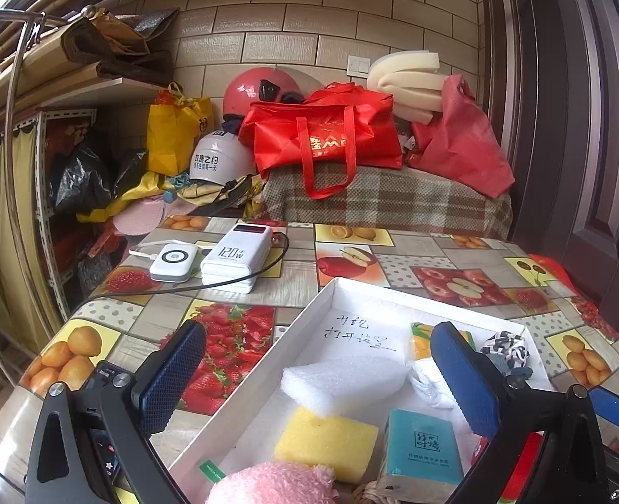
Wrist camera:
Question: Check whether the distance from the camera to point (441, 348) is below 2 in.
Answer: no

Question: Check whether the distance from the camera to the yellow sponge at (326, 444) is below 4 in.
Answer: no

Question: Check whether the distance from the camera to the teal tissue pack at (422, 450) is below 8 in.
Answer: yes

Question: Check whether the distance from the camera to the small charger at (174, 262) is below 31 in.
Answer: yes

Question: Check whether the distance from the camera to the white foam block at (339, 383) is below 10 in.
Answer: yes

